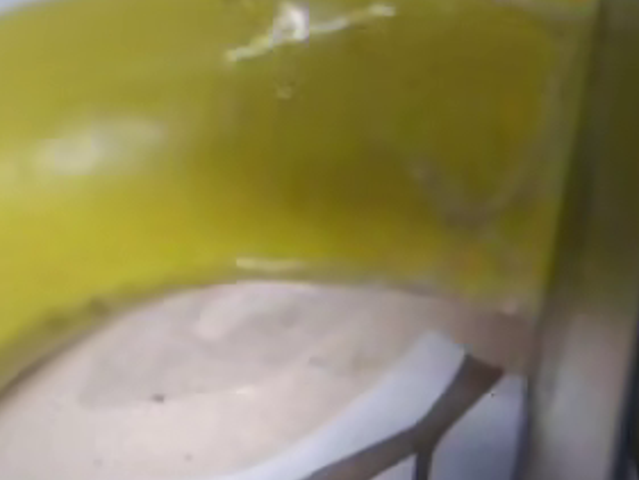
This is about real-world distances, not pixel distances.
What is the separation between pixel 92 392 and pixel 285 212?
0.155ft

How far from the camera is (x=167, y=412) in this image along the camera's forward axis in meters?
0.14

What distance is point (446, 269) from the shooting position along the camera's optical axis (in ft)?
0.38

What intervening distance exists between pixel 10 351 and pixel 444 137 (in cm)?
5.2

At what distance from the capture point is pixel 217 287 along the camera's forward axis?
0.474 feet

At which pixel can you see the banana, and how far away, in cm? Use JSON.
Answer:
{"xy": [183, 133], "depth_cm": 11.2}

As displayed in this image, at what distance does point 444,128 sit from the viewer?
0.364 feet

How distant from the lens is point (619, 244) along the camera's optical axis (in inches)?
4.37

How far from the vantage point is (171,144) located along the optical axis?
11.2 centimetres

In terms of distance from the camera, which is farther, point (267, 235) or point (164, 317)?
point (164, 317)

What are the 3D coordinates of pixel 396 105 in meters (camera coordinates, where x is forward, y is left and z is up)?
(0.111, -0.008, 0.013)

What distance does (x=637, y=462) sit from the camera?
138 millimetres

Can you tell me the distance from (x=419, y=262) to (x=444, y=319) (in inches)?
1.09

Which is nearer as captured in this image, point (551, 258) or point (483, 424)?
point (551, 258)

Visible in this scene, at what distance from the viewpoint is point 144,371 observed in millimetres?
145

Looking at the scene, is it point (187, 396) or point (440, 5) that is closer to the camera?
point (440, 5)

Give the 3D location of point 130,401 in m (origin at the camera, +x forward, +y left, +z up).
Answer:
(0.146, 0.024, -0.021)

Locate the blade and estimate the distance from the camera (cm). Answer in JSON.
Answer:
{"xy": [626, 267], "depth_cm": 11.1}
